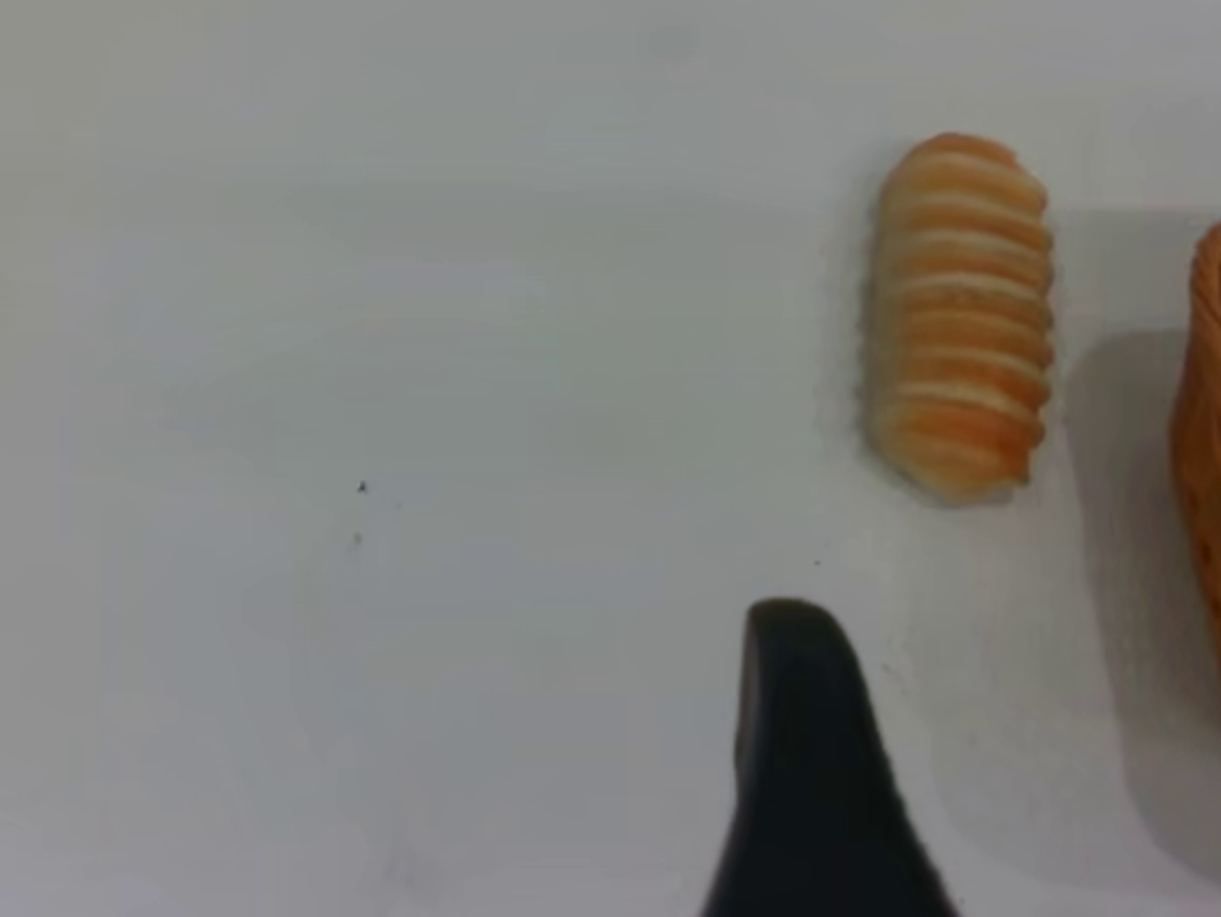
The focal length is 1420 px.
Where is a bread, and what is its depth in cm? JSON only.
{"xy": [962, 316], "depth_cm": 50.6}
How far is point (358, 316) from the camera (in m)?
0.546
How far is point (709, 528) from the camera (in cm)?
50.7
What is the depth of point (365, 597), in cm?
49.4
